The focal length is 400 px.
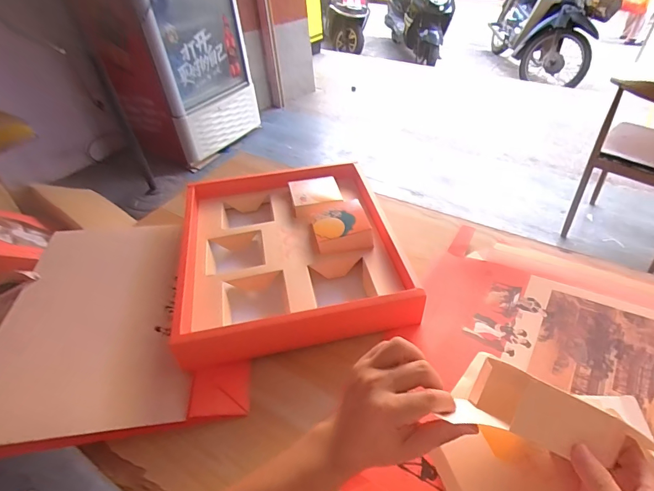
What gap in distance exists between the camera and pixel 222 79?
2475mm

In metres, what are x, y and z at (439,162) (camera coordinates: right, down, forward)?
(0.678, -0.495, 2.336)

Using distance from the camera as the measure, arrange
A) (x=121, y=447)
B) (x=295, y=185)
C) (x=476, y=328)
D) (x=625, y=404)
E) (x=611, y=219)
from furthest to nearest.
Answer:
(x=611, y=219) → (x=295, y=185) → (x=476, y=328) → (x=121, y=447) → (x=625, y=404)

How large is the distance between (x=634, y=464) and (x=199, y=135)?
243.4 cm

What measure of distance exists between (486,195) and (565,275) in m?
1.66

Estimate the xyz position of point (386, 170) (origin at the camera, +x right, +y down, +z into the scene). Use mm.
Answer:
(347, -431, 2266)

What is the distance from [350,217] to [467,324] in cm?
24.0

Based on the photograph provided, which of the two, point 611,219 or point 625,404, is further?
point 611,219

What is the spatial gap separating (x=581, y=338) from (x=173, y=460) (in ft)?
1.70

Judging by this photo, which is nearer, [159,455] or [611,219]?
[159,455]

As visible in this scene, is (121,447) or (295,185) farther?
(295,185)

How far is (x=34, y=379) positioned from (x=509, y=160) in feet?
7.57

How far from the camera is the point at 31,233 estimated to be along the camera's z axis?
1371 millimetres

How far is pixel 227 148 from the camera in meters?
2.63

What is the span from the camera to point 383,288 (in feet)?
1.90

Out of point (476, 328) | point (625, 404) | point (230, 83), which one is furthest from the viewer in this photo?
point (230, 83)

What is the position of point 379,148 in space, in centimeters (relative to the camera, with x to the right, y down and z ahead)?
(34.6, -62.5, 254.0)

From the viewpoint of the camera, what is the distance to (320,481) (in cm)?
36.5

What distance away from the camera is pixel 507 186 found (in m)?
2.15

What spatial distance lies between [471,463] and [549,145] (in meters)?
2.58

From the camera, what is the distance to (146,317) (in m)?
0.73

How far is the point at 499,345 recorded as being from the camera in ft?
1.69

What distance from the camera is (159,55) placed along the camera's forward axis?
6.844 feet
